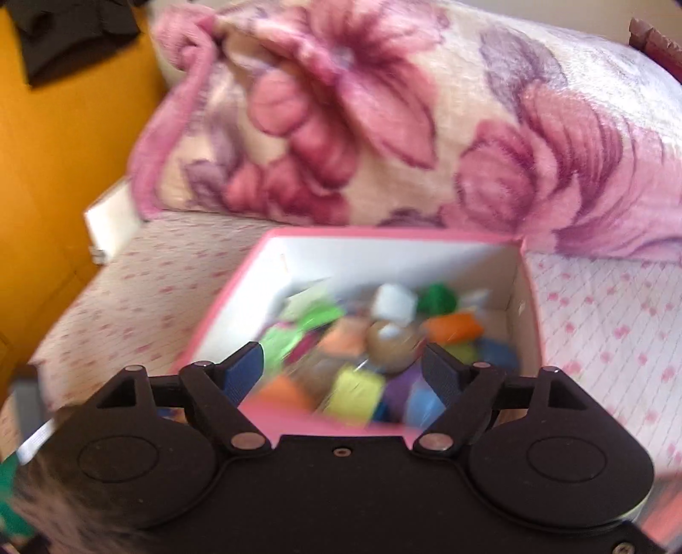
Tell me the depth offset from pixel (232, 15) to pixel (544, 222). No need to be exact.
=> -5 inches
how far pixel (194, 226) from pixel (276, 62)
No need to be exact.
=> 16 inches
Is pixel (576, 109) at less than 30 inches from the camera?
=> Yes
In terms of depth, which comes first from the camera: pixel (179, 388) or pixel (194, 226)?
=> Pixel (179, 388)
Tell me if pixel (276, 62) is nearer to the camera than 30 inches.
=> Yes
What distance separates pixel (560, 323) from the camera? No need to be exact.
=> 12 inches
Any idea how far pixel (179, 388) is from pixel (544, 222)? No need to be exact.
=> 17 inches
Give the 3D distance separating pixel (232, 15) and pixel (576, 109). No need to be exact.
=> 27 inches
